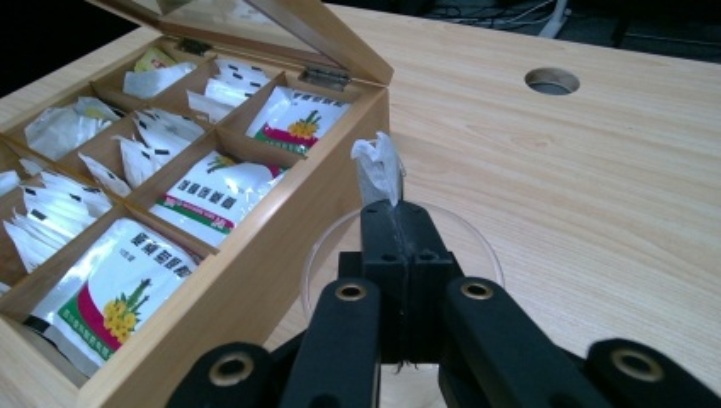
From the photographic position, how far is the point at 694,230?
0.780 ft

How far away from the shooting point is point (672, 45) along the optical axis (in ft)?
5.16

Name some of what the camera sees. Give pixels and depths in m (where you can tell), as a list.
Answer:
- tea bag (380, 167): 0.116 m
- clear glass (482, 247)

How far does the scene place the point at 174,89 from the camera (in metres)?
0.27

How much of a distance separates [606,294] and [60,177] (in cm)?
32.4

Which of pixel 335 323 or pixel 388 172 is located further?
pixel 388 172

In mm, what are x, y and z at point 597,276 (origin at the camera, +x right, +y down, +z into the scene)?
(145, 44, 224)

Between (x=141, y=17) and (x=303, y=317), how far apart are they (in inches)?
10.70

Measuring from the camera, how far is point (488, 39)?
419 millimetres

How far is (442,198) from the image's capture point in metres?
0.27

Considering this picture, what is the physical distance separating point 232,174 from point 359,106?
8.7 cm

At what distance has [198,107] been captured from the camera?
26.3 centimetres

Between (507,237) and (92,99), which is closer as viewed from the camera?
(507,237)

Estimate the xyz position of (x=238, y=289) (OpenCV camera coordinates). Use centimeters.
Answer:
(-5.8, 4.1, 17.6)

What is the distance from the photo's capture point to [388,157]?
4.44 inches

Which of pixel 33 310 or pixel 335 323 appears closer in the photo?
pixel 335 323

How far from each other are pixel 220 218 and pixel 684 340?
0.25m

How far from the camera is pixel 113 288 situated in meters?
0.17
